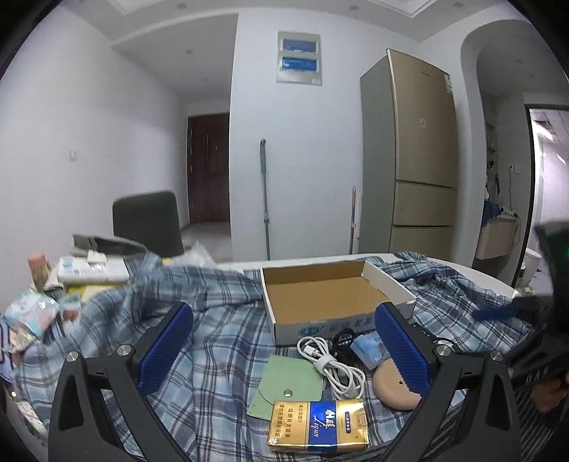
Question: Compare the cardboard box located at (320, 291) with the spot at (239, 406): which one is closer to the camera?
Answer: The spot at (239, 406) is closer to the camera.

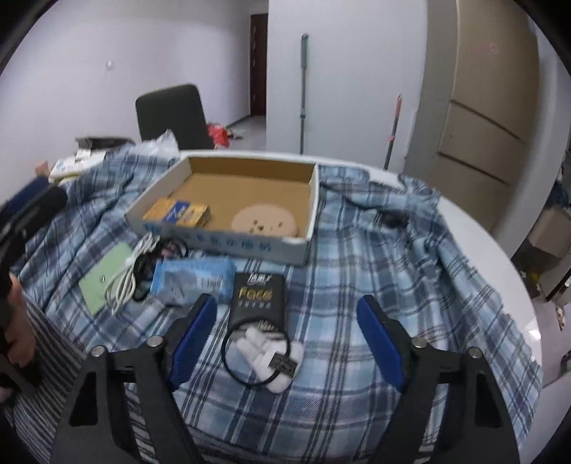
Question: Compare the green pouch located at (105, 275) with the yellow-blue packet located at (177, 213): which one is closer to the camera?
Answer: The green pouch is closer to the camera.

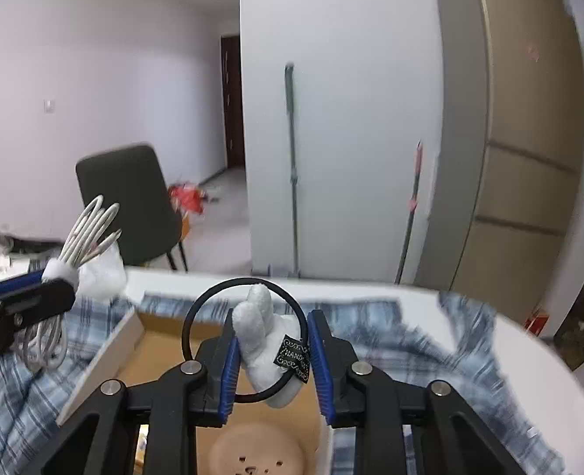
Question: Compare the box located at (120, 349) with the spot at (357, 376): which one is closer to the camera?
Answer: The spot at (357, 376) is closer to the camera.

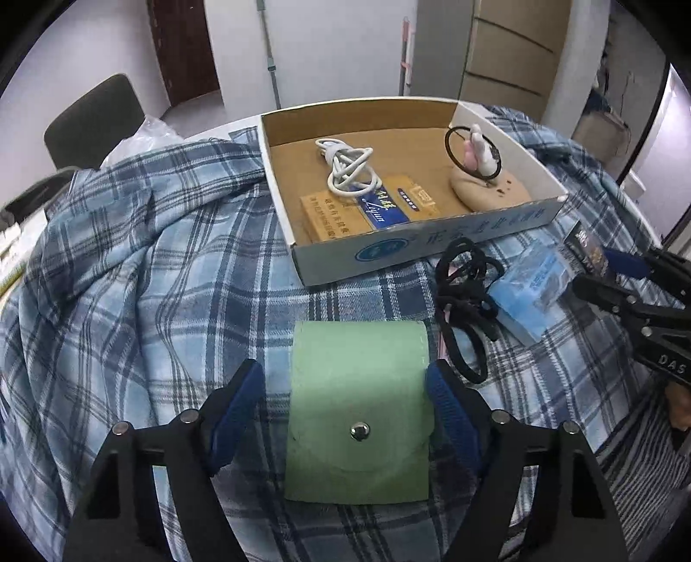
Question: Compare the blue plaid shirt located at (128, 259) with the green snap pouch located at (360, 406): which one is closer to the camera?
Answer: The green snap pouch is closer to the camera.

